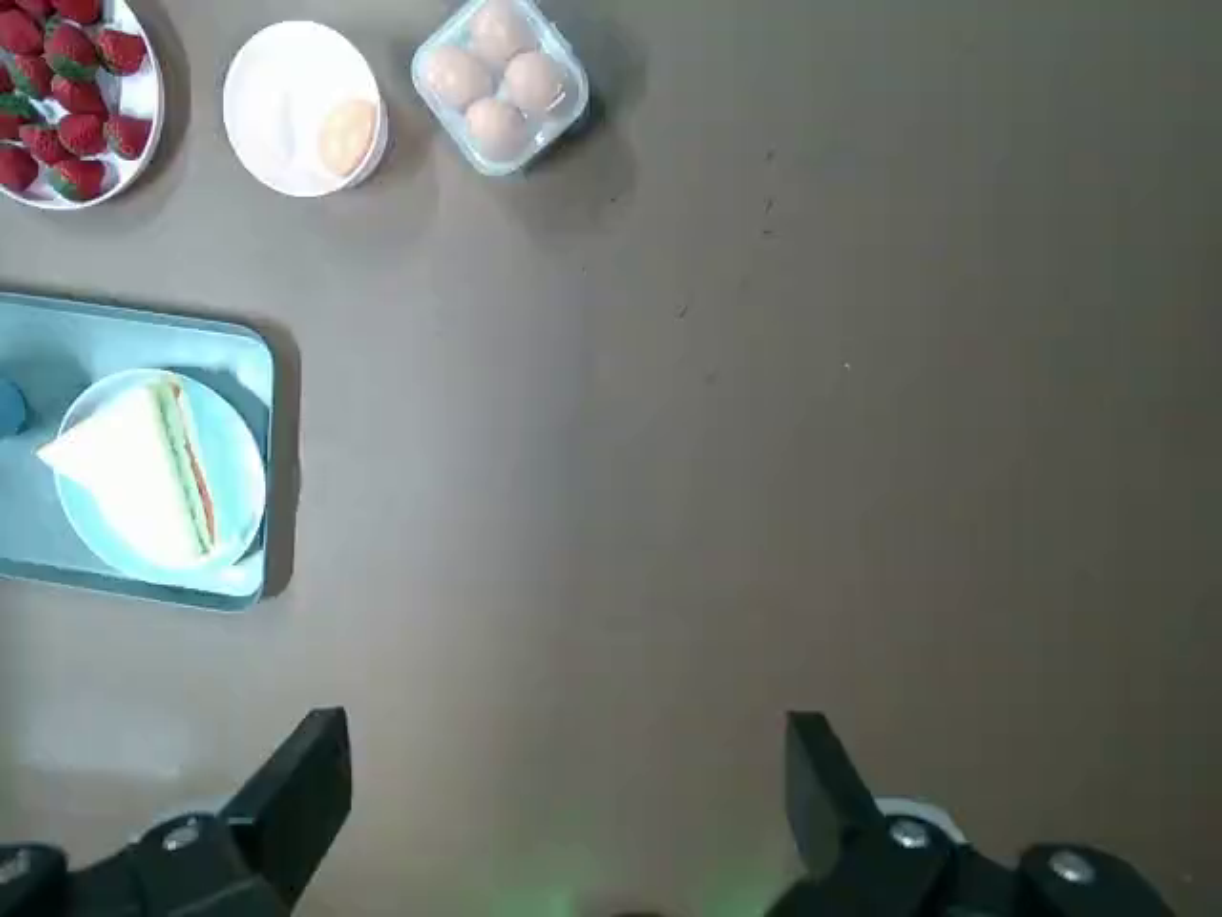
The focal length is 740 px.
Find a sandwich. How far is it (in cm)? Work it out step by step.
Position in the image: (134, 453)
Edges: (101, 409), (204, 559)
Apparent span = √((204 - 101)² + (559 - 409)²) = 182 px
Physical span ≈ 13.7 cm
Depth = focal length × physical span / apparent span = 740 × 13.7 / 182 = 55.7 cm
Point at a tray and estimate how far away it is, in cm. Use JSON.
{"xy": [62, 344], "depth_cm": 61.8}
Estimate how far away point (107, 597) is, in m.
0.662
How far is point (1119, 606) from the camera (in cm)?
58.6
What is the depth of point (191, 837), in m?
0.096
